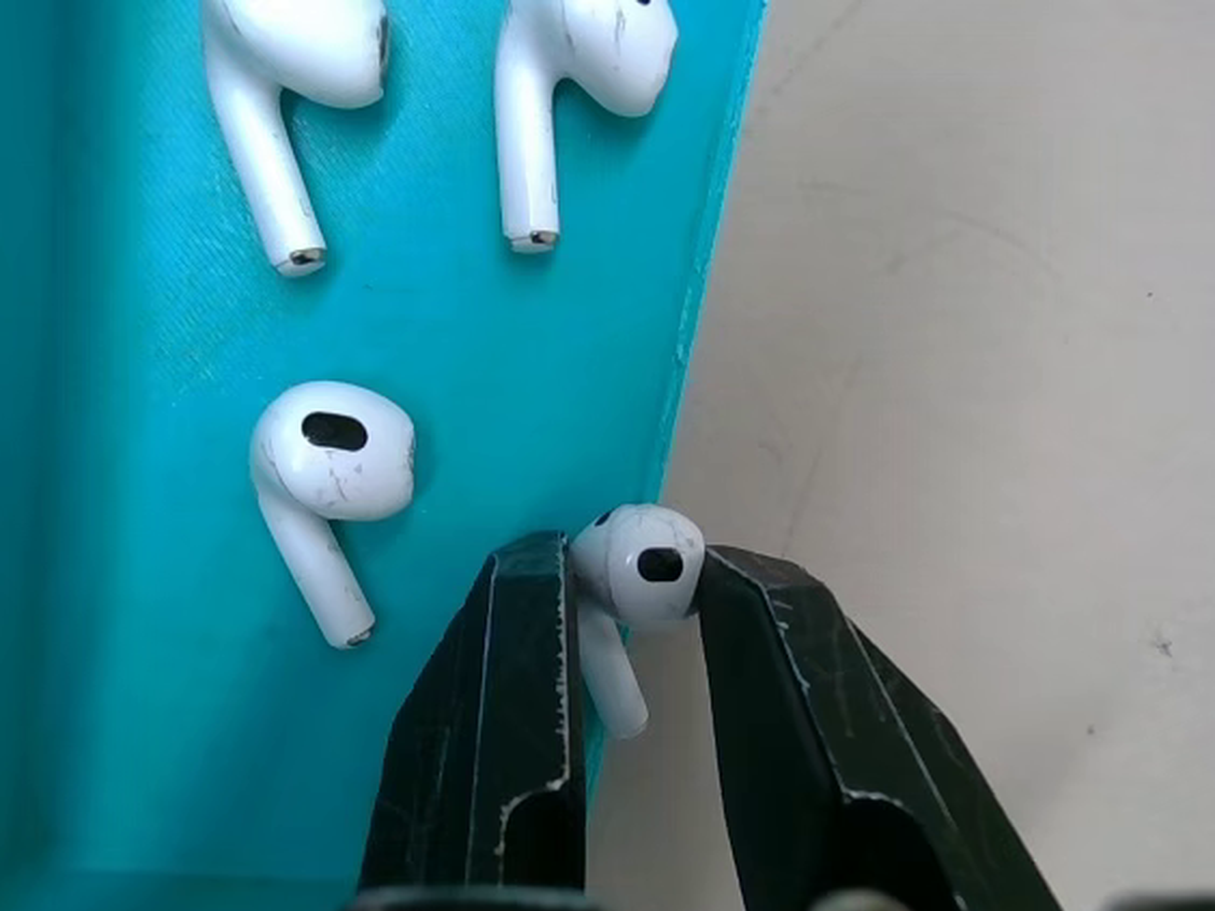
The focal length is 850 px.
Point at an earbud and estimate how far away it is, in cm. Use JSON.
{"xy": [330, 442], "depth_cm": 9.6}
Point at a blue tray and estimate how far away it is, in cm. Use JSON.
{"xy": [138, 744], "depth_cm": 11.1}
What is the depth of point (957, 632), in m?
0.13
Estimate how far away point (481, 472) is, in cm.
11.0
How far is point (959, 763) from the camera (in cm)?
6.5
